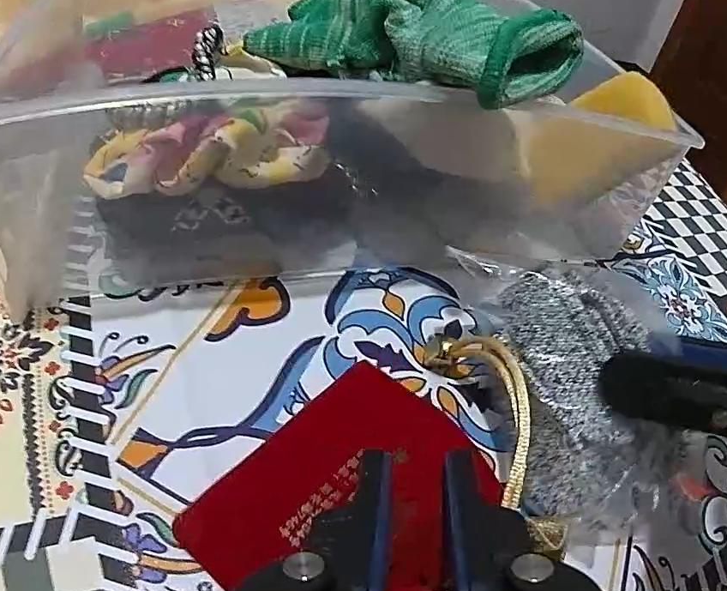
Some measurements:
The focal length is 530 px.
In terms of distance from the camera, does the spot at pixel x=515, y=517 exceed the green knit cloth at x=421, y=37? nope
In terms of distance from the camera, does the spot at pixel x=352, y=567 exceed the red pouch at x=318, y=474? nope
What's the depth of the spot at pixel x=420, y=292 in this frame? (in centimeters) 18.9 centimeters
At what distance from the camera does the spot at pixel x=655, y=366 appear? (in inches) 4.7 inches
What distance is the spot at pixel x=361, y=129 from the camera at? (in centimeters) 13.9 centimeters
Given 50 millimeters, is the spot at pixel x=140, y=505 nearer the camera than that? nope
